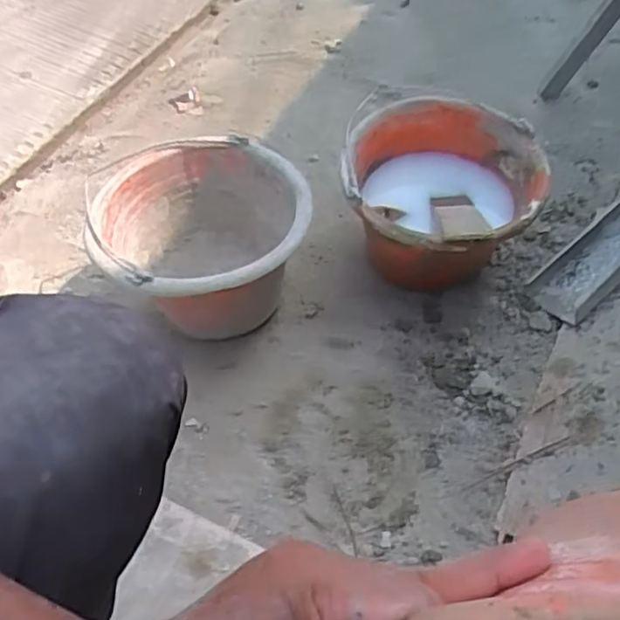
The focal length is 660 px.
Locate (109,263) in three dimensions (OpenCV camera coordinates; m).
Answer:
(-0.218, -0.051, 0.719)

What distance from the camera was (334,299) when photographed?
845 millimetres

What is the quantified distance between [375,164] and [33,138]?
22.21 inches

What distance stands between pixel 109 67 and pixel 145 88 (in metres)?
0.072

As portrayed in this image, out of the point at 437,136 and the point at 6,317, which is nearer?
the point at 6,317

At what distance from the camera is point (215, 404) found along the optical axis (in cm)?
76.4

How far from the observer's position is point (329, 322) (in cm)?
82.6

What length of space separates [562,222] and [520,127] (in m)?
0.185

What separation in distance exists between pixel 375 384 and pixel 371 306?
109 millimetres

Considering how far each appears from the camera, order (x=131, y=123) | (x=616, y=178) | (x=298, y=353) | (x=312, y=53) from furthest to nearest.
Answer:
(x=312, y=53) → (x=131, y=123) → (x=616, y=178) → (x=298, y=353)

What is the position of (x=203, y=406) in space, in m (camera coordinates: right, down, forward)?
(-0.122, 0.111, 0.763)

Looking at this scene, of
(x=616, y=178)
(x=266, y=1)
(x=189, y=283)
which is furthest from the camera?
(x=266, y=1)

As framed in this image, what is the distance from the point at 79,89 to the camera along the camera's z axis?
3.655 feet

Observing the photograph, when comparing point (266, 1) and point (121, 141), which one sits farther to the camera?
point (266, 1)

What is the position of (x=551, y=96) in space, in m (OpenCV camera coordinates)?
(0.407, -0.360, 1.117)

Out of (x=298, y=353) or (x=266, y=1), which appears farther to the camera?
(x=266, y=1)

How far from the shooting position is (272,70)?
1.233 m

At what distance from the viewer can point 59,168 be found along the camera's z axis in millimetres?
1031

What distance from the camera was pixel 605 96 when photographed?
114.1cm

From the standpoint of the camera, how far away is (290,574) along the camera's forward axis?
219 millimetres

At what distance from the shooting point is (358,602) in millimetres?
209

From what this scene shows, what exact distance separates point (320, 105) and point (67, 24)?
1.795 feet

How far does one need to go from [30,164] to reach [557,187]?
2.648 feet
